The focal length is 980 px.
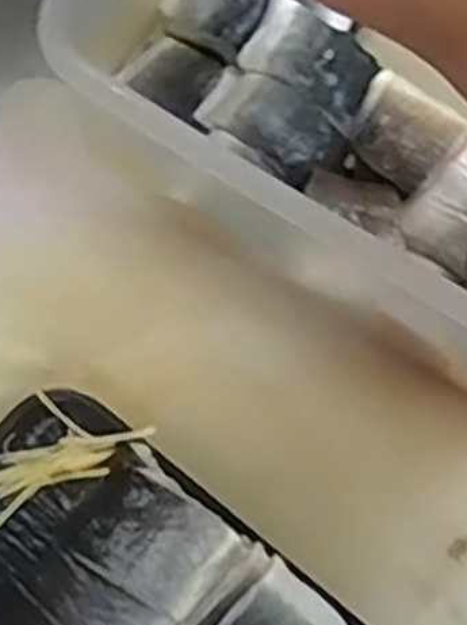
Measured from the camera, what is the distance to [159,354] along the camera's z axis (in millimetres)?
478

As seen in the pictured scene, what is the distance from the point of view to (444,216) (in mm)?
490

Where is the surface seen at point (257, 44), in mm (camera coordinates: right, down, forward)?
(12, -137, 501)

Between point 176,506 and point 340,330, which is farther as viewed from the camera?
point 340,330

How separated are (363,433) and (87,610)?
15.5cm

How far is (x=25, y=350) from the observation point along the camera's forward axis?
0.479 metres

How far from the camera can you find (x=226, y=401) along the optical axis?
1.555 feet

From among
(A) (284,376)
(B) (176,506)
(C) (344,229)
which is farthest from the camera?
(A) (284,376)

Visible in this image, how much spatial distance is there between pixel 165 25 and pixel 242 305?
158 mm

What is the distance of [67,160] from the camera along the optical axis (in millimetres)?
495

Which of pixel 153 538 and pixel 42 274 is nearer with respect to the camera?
pixel 153 538

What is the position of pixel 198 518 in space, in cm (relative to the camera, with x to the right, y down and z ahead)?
(-1.6, 9.0, 43.1)

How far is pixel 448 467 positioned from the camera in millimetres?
478

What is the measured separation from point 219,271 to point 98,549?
14.6 centimetres

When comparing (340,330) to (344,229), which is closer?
(344,229)

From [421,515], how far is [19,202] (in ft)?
0.822

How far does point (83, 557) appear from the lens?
0.423 m

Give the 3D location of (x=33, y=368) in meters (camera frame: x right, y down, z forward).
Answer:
(-0.098, 0.027, 0.476)

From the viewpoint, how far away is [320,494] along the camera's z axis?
47.2 centimetres

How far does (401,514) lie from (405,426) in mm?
42

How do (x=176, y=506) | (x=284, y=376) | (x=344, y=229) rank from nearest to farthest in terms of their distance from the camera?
(x=344, y=229) → (x=176, y=506) → (x=284, y=376)

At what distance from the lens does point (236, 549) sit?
430mm

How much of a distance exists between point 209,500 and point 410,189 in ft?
0.609
